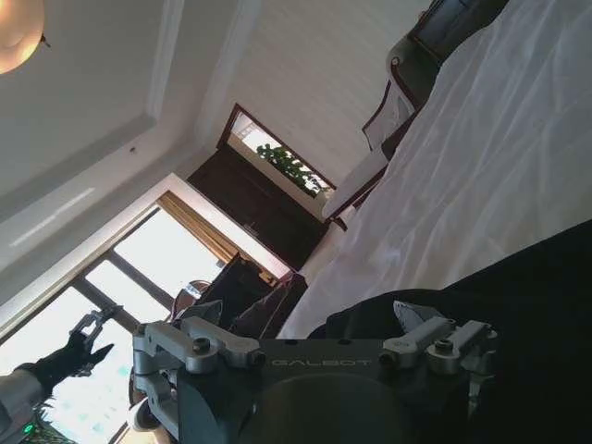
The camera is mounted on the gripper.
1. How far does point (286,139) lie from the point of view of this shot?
I'd say 457 centimeters.
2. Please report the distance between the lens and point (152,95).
The depth is 369 centimeters.
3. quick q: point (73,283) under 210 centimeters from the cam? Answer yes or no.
no
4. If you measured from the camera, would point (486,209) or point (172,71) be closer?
Point (486,209), I think.
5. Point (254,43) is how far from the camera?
Somewhere near 396 centimeters.
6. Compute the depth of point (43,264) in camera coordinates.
Roughly 378 centimeters from the viewpoint.
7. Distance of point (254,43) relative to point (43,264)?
They're about 326 centimeters apart.
